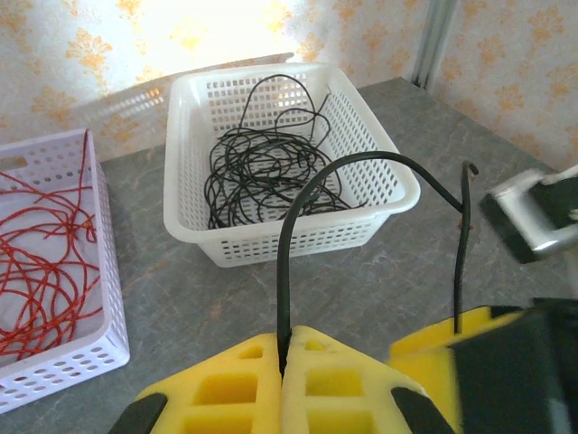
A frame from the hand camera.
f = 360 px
can see the white basket - yes
